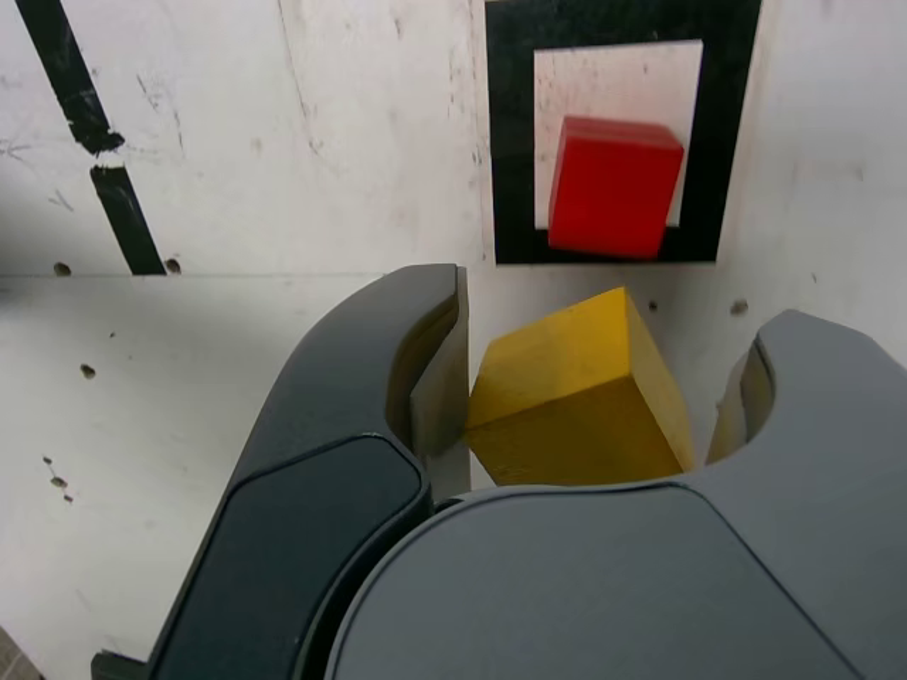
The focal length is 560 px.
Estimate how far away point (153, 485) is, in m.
0.374
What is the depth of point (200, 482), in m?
0.366
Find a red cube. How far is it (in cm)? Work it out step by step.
Pixel: (618, 169)
Edges: (605, 253), (624, 121)
Apparent span = √((624 - 605)² + (253 - 121)²) = 133 px
Real span ≈ 5.0 cm
Distance = focal length · real span / apparent span = 560 · 5.0 / 133 = 21.1 cm
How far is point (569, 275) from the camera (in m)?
0.253
